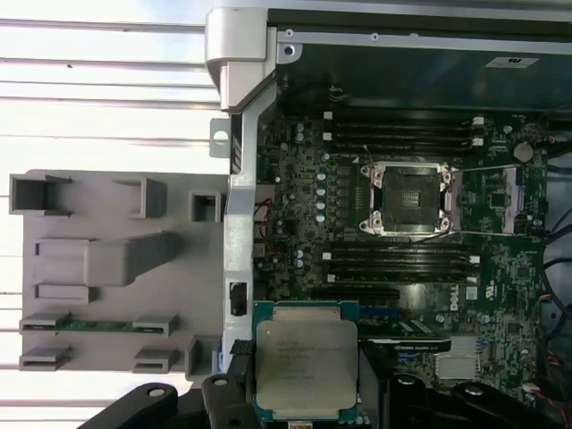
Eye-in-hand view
[request] In three-dimensional space, how far apart are pixel (457, 342) and pixel (347, 28)? Reply in plain English.
[reply] About 31.2 centimetres apart.
[request] Please report the distance between the lens and pixel (457, 342). Reply in plain English.
[reply] 35.4 centimetres from the camera.
[request] I need to know if pixel (281, 329) is closer than 9 centimetres to the camera.
[reply] no
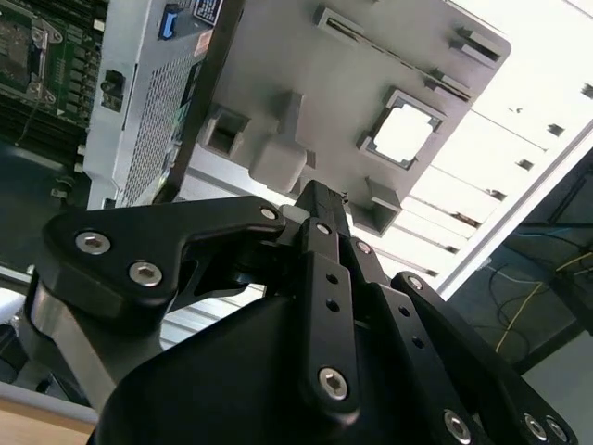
[request] In three-dimensional space, how far apart are pixel (448, 279) and pixel (535, 118)? Reply in plain English.
[reply] About 20.4 centimetres apart.
[request] Please report the distance between the lens and pixel (523, 371). Reply in plain English.
[reply] 179.7 centimetres from the camera.
[request] I need to know if pixel (535, 118) is closer than 21 centimetres to the camera.
[reply] no
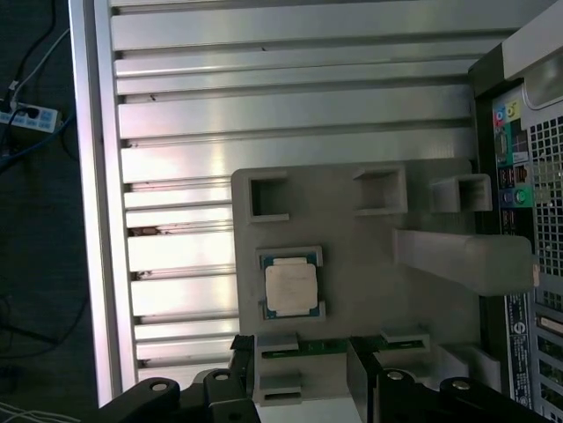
[request] In three-dimensional space, how far apart are pixel (219, 262) and pixel (277, 331)? Reply in plain English.
[reply] About 8.0 centimetres apart.
[request] Please report the distance between the lens and pixel (513, 332). Reply in plain English.
[reply] 30.1 centimetres from the camera.
[request] I need to know if pixel (52, 77) is closer than 200 centimetres to the camera.
[reply] yes
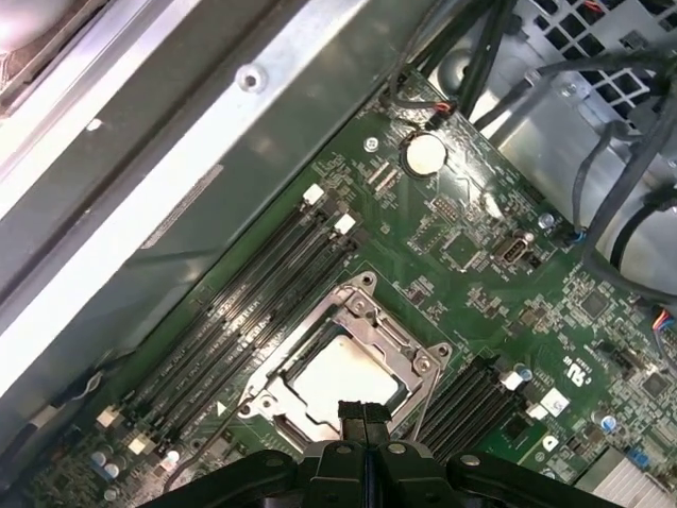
[request] In three-dimensional space, how far apart are pixel (673, 370) and pixel (354, 16)? Reply in plain English.
[reply] About 26.8 centimetres apart.
[request] Please report the distance between the lens and pixel (354, 16). Reply in plain English.
[reply] 7.0 centimetres from the camera.
[request] I need to know if pixel (673, 370) is closer than 40 centimetres to the camera.
[reply] yes
